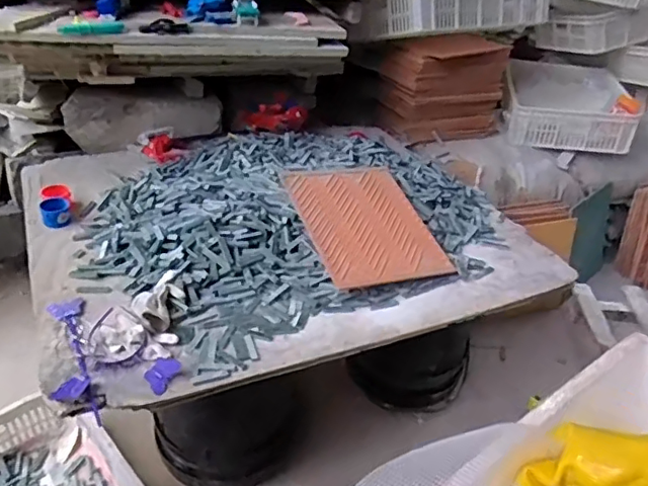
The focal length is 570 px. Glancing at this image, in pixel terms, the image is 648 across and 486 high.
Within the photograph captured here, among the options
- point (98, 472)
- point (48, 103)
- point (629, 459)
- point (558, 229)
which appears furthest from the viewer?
point (558, 229)

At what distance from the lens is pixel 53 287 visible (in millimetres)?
1087

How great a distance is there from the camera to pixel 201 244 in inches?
44.63

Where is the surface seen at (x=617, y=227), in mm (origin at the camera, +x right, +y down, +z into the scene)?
(1117, -60, 2178)

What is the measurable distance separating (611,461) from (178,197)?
102.5 centimetres

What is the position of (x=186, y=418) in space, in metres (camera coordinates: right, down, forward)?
(-0.290, 0.372, 1.204)

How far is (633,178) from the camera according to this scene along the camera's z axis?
211.3cm

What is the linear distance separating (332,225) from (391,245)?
0.129 m

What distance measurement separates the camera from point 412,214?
1.301 m

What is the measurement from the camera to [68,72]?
131.7 centimetres

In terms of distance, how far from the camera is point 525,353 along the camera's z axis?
1.661m

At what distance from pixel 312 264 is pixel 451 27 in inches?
36.09

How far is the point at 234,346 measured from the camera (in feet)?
3.295

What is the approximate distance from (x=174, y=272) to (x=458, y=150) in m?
1.127

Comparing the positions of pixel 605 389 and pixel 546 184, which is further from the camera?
pixel 546 184

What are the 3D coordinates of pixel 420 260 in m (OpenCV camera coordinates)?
(0.203, 0.037, 1.195)

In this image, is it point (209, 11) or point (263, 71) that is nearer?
point (209, 11)

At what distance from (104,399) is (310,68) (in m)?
1.037

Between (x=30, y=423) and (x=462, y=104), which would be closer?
(x=30, y=423)

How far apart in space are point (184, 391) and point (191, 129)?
2.877 feet

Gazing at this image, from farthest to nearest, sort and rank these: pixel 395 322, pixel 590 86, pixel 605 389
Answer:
pixel 590 86 → pixel 395 322 → pixel 605 389

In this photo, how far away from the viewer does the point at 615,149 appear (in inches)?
81.83

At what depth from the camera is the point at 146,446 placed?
1.272 m
